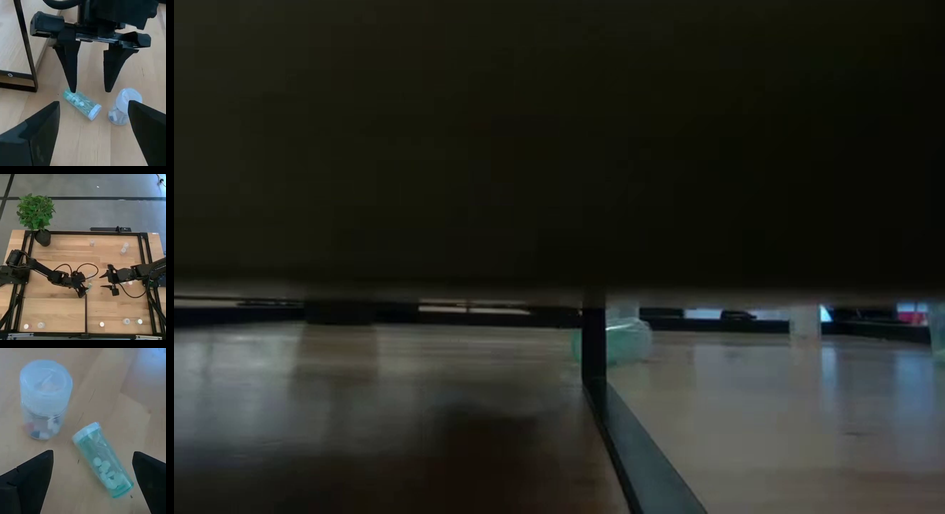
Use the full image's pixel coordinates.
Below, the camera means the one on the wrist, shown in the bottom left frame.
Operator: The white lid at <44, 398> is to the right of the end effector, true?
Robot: No
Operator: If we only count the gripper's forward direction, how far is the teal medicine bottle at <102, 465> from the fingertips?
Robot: 15mm
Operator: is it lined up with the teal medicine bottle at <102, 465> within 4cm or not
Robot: Yes
